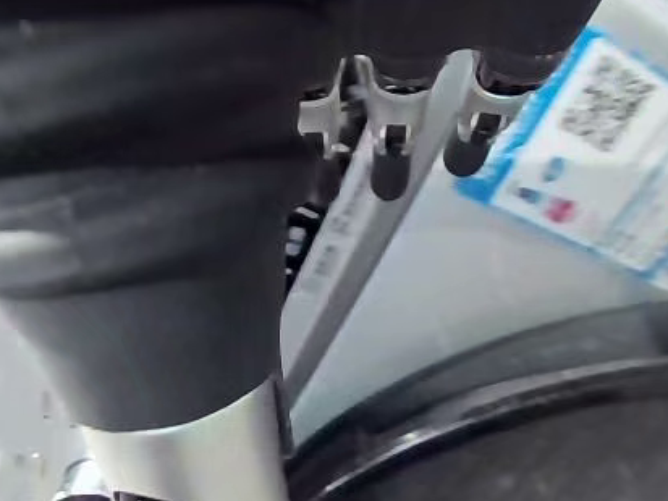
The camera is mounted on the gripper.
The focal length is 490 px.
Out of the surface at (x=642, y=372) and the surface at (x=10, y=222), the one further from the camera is the surface at (x=642, y=372).
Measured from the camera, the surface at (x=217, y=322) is 6 centimeters away.
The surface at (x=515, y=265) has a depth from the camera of 20 centimeters.
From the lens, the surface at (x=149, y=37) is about 5 centimeters away.
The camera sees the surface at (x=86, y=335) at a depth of 6 centimeters.
